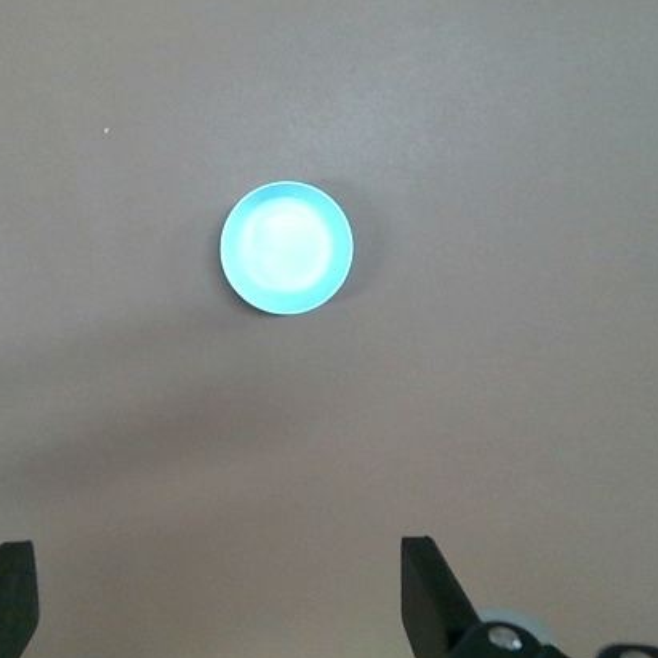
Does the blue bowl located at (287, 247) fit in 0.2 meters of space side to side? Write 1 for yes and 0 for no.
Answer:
1
